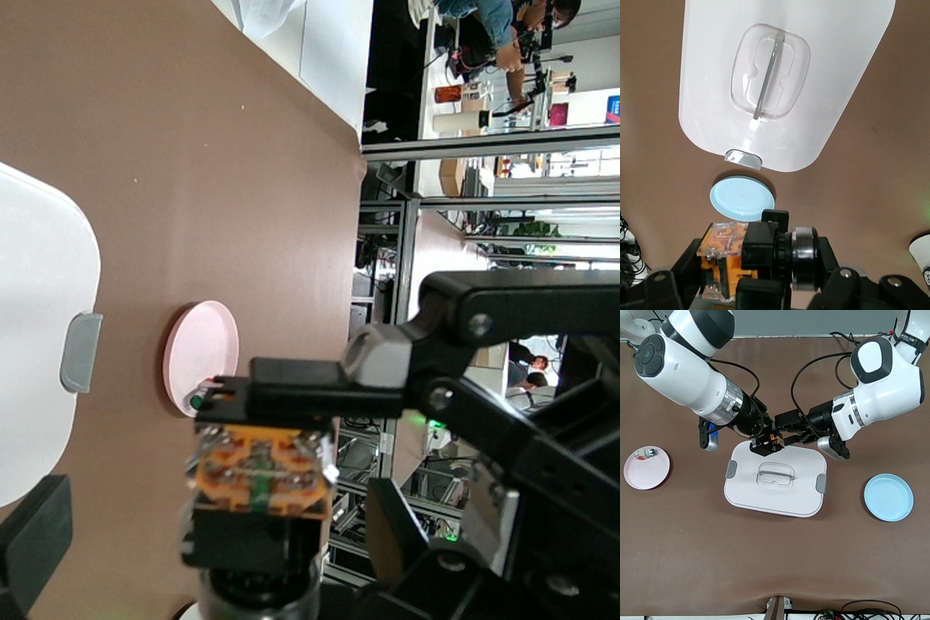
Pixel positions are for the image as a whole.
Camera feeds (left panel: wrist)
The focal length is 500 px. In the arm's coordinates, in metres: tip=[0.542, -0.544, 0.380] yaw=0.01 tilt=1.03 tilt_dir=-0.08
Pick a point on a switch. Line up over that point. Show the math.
Switch: pixel (261, 472)
Where the gripper would land: (218, 504)
Offset right in the picture ~ 0.002 m
Offset up in the picture ~ 0.014 m
Picture right, in the arm's axes = (cos(yaw), sin(yaw)) = (cos(0.01), sin(0.01)) = (1.000, 0.010)
Picture up, in the arm's axes = (-sin(yaw), cos(yaw)) = (-0.010, 1.000)
Move = offset right * picture right + offset up * picture up = 0.002 * (1.000, 0.010) + 0.014 * (-0.010, 1.000) = (0.002, 0.014) m
New position = tip + move = (0.542, -0.544) + (0.002, 0.014) = (0.544, -0.530) m
Distance to move = sqrt(0.002**2 + 0.014**2) = 0.014 m
Lined up before the move (within 0.02 m)? 0.014 < 0.02, so yes
